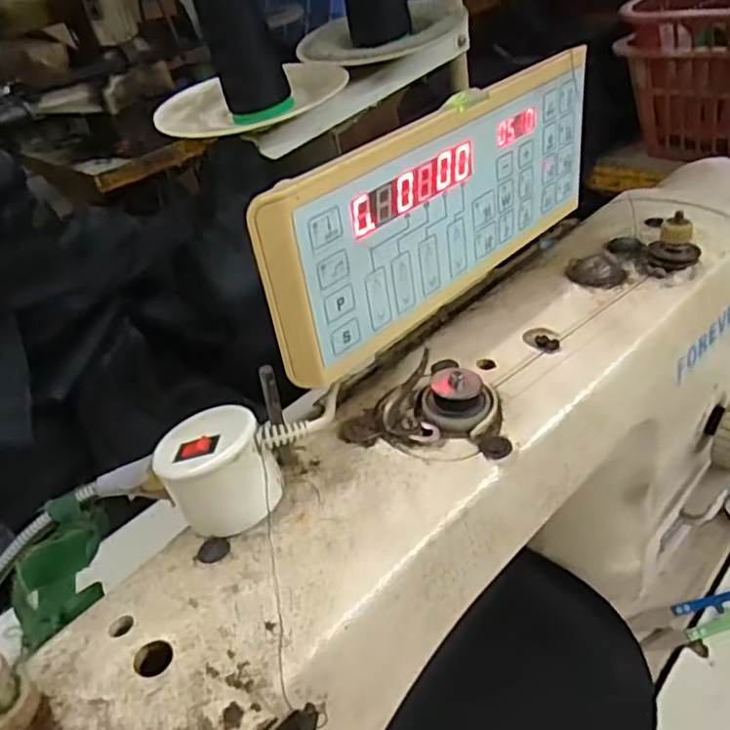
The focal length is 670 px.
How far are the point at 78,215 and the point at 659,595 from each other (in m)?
0.81

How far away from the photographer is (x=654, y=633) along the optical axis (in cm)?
42.1

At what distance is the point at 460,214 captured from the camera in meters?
0.31

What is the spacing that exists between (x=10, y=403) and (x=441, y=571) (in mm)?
498

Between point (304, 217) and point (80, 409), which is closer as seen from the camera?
point (304, 217)

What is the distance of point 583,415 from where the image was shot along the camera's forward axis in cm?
28.2

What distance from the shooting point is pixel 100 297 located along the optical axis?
810 mm

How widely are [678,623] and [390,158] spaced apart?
0.35m

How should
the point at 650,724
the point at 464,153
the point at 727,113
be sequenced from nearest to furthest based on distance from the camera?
the point at 464,153 → the point at 650,724 → the point at 727,113

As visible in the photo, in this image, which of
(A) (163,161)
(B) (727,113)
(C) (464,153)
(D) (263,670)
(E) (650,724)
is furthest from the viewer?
(A) (163,161)

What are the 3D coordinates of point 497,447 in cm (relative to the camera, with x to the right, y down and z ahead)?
(5.0, 3.1, 25.4)

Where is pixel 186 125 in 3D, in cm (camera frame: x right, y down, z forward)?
(-11.1, -14.9, 41.5)

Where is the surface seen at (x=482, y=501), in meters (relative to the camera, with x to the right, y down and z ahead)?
(0.043, 0.049, 0.243)

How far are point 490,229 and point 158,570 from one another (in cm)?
21.6

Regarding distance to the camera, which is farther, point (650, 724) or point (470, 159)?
point (650, 724)

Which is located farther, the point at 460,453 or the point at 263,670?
the point at 460,453

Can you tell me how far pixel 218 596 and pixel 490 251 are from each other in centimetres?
21.1

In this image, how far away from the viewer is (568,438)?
27.8 centimetres

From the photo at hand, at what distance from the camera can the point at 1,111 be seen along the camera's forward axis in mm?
1370

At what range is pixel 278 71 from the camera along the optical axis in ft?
1.36

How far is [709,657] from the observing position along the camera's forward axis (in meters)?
0.40

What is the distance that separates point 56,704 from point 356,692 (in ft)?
0.29

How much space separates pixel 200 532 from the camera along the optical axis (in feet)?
0.77
